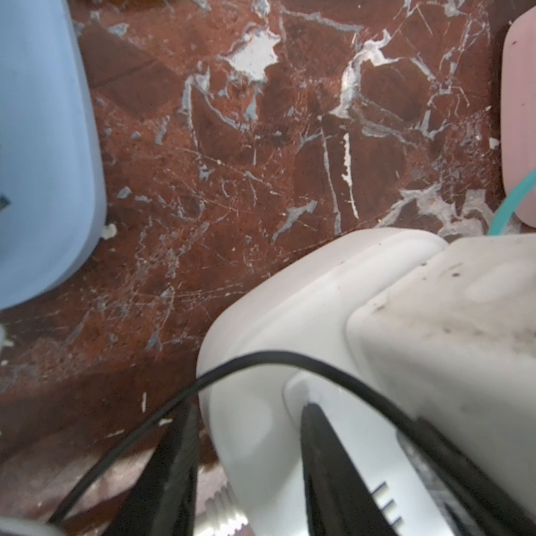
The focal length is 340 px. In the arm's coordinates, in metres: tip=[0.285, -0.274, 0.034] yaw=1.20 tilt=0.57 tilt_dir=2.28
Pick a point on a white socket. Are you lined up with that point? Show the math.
White socket: at (291, 296)
Going straight down, the gripper lands at: (247, 427)
Error right in the image ≈ 0.013 m
Error up in the image ≈ 0.033 m
Image right, in the arm's axes = (cos(yaw), sin(yaw)) = (cos(1.20), sin(1.20)) = (0.362, 0.932)
Image up, in the arm's axes = (-sin(yaw), cos(yaw)) = (-0.932, 0.362)
Move = error right · image right + error up · image up = 0.013 · (0.362, 0.932) + 0.033 · (-0.932, 0.362) = (-0.026, 0.024) m
New position = tip + move = (0.285, -0.274) + (-0.026, 0.024) = (0.259, -0.250) m
Distance to move = √((-0.026)² + 0.024²) = 0.035 m
Lined up (within 0.02 m)? 0.035 ≥ 0.02, so no
